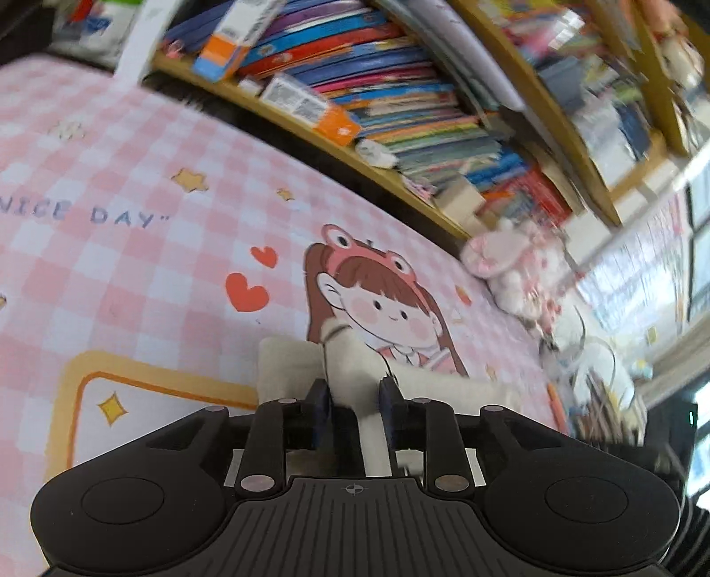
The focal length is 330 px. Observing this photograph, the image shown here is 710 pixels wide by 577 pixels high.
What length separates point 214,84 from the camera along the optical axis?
322mm

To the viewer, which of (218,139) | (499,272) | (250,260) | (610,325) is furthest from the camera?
(610,325)

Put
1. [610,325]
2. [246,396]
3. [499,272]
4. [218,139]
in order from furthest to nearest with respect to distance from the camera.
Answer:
[610,325] > [499,272] > [218,139] > [246,396]

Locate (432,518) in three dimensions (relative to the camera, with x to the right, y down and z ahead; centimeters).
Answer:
(1.4, 3.8, 5.0)

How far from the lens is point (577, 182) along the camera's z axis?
23.65 inches

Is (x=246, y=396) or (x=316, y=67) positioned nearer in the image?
(x=246, y=396)

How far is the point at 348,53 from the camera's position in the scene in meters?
0.373

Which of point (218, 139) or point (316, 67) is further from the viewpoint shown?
point (316, 67)

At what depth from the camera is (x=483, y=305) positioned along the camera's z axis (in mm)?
532

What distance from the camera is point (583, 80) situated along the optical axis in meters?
0.354

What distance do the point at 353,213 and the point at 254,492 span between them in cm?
39.1

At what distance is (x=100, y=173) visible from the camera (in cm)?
18.5

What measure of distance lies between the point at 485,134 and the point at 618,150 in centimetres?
27.4

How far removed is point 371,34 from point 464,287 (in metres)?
0.422

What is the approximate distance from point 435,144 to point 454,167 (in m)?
0.058

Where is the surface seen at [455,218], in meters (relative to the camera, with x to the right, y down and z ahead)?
(0.178, -0.158, 0.565)

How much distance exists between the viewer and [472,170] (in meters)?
0.547

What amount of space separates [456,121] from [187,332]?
0.518m

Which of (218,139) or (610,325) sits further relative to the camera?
(610,325)

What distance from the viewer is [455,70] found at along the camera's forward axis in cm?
36.8

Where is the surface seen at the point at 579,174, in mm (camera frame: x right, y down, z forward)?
(495, -290, 570)

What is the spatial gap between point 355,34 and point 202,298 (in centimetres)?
42.1

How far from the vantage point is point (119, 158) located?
0.205 meters
